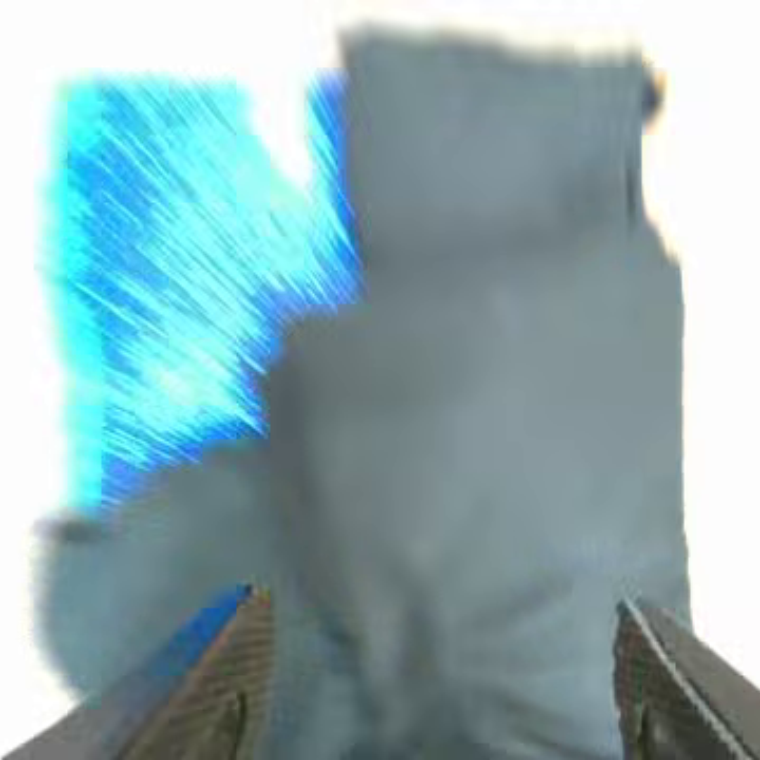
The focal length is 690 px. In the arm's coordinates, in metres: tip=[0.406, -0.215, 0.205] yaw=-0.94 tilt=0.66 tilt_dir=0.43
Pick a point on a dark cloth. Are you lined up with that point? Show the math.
Dark cloth: at (482, 425)
Where the gripper would land if lowered vertically: (363, 549)
Error right in the picture ≈ 0.052 m
Error up in the picture ≈ 0.055 m
Picture right, in the arm's axes = (cos(yaw), sin(yaw)) = (cos(-0.94), sin(-0.94)) = (0.590, -0.808)
Picture up, in the arm's axes = (-sin(yaw), cos(yaw)) = (0.808, 0.590)
Move = error right × picture right + error up × picture up = 0.052 × (0.590, -0.808) + 0.055 × (0.808, 0.590) = (0.075, -0.010) m
New position = tip + move = (0.406, -0.215) + (0.075, -0.010) = (0.481, -0.225) m
Distance to move = √(0.075² + (-0.010)²) = 0.076 m
Lined up (within 0.02 m)? 0.076 ≥ 0.02, so no
